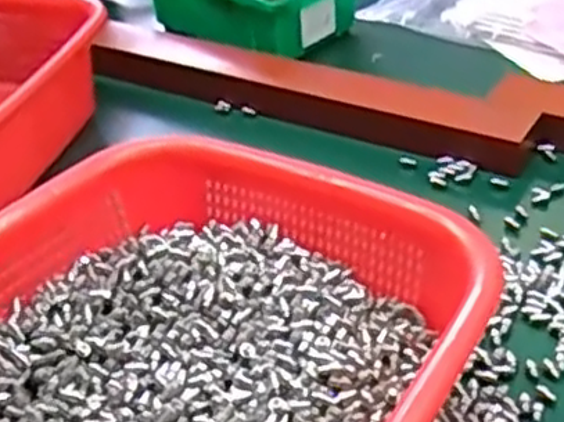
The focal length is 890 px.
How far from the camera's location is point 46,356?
0.357 m

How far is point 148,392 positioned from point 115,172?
0.379ft

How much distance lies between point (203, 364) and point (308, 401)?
49mm

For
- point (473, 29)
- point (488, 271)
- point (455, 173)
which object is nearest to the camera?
point (488, 271)

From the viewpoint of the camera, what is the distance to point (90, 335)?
37.2 centimetres

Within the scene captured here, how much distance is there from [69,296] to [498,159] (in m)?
0.272

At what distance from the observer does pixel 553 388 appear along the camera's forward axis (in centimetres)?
37.7

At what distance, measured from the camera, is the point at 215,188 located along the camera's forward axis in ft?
1.415

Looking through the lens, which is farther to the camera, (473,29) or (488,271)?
(473,29)

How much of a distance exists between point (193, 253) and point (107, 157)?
0.062 metres

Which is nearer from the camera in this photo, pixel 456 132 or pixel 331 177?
pixel 331 177

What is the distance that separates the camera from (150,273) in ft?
1.302

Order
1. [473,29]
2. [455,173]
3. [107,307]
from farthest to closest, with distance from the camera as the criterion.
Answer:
[473,29]
[455,173]
[107,307]

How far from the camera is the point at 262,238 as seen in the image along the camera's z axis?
0.408 meters

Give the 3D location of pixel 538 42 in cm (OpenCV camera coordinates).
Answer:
(18.6, -12.3, 63.8)

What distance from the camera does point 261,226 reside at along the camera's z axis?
416 millimetres

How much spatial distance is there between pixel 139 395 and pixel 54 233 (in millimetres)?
97

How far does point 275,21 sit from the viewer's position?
0.623 metres

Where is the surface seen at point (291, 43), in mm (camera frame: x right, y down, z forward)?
(7, -122, 647)

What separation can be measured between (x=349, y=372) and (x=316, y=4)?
1.267 ft

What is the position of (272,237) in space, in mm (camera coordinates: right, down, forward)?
(-4, 12, 409)

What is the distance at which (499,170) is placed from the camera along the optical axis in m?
0.527

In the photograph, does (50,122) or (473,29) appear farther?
(473,29)
